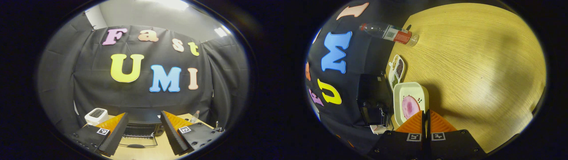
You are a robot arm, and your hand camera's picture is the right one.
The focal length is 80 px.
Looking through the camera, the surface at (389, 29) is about 0.18 metres away.
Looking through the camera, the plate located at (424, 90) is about 0.14 metres away.
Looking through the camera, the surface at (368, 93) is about 0.30 metres away.
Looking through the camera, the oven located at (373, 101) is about 0.30 metres away.
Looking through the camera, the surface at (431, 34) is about 0.20 metres away.
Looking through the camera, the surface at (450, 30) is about 0.16 metres away.
